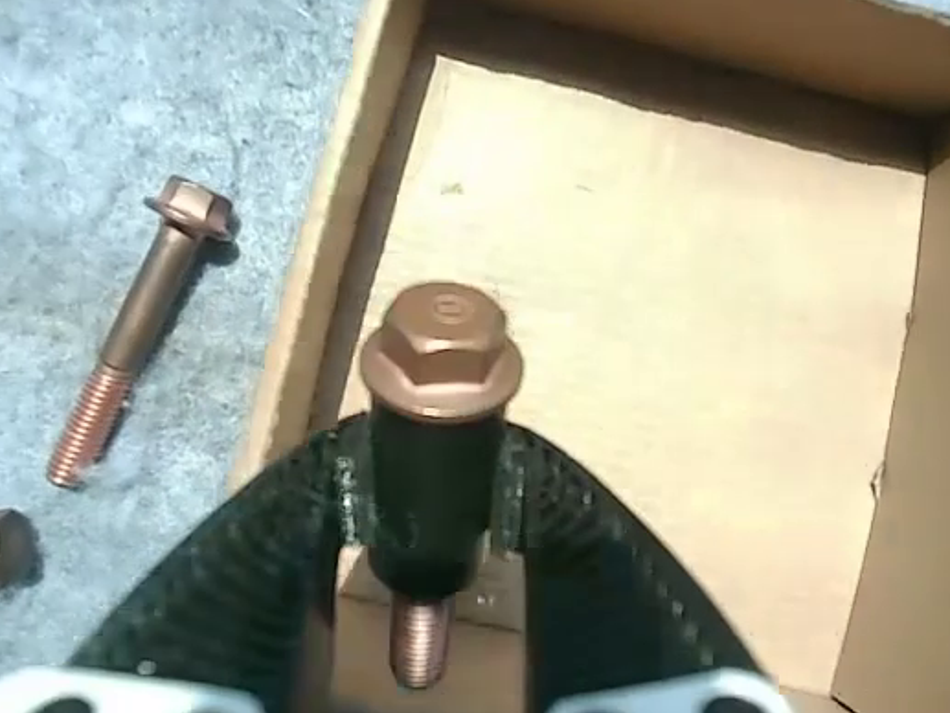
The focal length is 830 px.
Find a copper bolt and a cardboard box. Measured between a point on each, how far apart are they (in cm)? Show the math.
Copper bolt: at (195, 214), depth ≈ 18.6 cm
Cardboard box: at (739, 190), depth ≈ 21.4 cm
Gap in the image plane ≈ 13.1 cm
Depth gap = 21.4 - 18.6 = 2.8 cm
Distance = √(gap in the image plane² + depth gap²) = √(13.1² + 2.8²) = 13.4 cm
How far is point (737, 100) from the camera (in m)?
0.216
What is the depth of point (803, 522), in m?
0.207
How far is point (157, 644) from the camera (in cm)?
8.0
